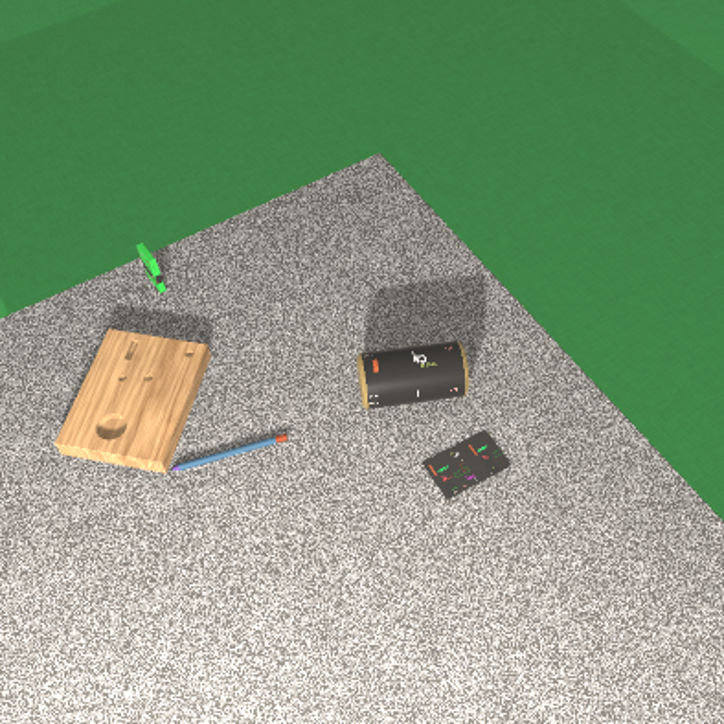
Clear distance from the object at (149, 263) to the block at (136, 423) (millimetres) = 84 millimetres
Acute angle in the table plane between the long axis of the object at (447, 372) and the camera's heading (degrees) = 84 deg
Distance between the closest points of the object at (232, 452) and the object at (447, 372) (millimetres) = 94 millimetres
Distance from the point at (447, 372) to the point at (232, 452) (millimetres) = 260 millimetres
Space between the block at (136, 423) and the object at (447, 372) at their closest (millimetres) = 184 millimetres
